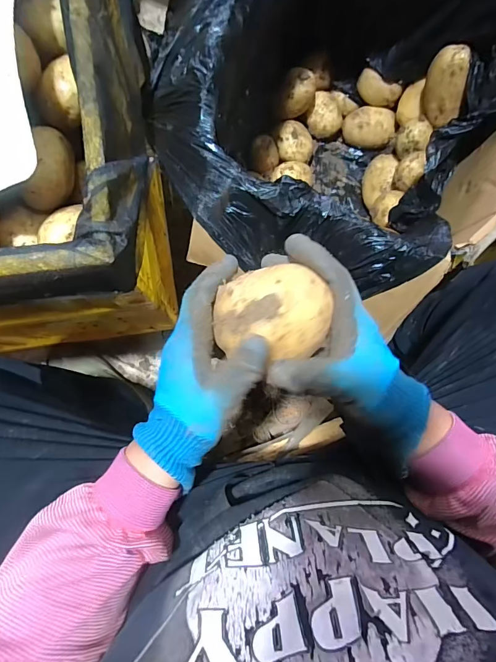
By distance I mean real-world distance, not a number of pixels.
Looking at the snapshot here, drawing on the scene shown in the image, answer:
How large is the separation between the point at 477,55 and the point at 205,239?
0.513 m

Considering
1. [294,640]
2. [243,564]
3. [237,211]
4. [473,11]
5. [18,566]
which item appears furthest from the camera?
[473,11]

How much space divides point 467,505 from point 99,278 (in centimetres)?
35.3

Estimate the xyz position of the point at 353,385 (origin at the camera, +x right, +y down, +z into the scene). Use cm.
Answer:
(7.9, 4.0, 28.1)

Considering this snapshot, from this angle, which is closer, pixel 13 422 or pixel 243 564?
pixel 243 564

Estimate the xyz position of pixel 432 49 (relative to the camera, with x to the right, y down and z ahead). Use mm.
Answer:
(305, -465, 622)

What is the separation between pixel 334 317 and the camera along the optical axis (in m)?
0.296

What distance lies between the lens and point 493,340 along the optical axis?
0.349 m

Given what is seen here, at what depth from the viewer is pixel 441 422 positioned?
29.9 centimetres

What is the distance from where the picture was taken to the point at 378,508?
29.5cm

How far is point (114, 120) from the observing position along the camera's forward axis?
14.05 inches

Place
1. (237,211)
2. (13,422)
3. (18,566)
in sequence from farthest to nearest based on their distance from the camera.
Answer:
(237,211) → (13,422) → (18,566)

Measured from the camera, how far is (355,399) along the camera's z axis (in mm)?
281

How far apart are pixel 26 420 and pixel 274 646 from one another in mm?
262

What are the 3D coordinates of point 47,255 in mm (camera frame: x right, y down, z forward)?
(-164, -61, 308)

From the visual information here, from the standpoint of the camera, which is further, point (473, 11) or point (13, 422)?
point (473, 11)

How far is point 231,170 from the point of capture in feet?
1.329

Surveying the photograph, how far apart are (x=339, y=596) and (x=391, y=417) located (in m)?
0.127

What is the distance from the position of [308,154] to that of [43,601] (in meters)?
0.774

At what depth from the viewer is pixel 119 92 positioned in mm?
381

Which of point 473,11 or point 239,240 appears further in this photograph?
point 473,11

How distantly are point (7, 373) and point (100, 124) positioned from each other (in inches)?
9.79

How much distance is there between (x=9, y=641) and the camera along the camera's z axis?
245mm
